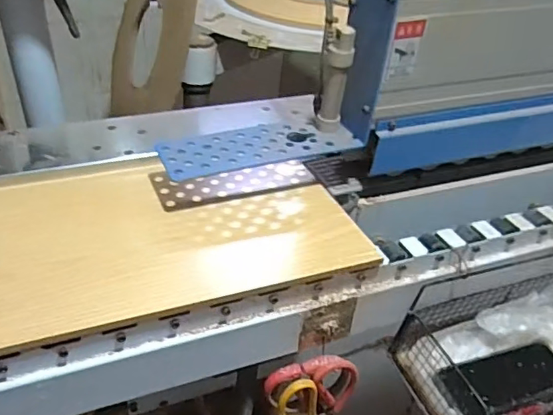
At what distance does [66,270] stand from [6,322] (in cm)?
7.2

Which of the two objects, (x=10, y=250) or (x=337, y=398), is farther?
(x=337, y=398)

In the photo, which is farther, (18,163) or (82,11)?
(82,11)

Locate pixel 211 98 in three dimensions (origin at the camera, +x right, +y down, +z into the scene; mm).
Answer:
(-148, -239, 1180)

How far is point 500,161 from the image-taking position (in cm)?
76.2

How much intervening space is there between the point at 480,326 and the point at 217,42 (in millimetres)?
776

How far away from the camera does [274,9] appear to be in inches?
50.17

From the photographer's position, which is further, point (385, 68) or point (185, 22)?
point (185, 22)

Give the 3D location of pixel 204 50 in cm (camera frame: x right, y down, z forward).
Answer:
(-15.4, -32.4, 111.6)

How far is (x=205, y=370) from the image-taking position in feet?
1.79

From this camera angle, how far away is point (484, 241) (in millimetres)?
614

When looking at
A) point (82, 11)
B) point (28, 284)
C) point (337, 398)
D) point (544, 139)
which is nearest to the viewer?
point (28, 284)

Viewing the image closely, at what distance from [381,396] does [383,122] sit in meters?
0.75

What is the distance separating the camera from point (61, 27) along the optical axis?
193.6 centimetres

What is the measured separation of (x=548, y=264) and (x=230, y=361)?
416 mm

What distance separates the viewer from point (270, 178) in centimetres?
64.6

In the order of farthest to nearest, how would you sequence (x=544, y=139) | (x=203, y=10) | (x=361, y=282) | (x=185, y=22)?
(x=203, y=10) → (x=185, y=22) → (x=544, y=139) → (x=361, y=282)

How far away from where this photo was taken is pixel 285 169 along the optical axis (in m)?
0.67

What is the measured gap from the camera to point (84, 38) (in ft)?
6.62

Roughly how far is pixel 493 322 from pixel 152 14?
3.277 feet

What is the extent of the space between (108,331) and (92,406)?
96mm

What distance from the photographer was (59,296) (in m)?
0.47

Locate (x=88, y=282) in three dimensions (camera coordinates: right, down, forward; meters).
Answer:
(-0.180, 0.072, 0.489)
